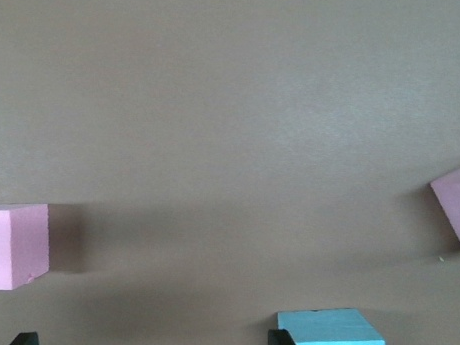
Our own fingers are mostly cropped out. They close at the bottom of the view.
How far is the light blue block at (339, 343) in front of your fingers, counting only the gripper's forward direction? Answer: About 88 mm.
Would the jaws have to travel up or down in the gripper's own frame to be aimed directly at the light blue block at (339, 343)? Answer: Down.
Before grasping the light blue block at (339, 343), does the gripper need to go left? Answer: Nope.
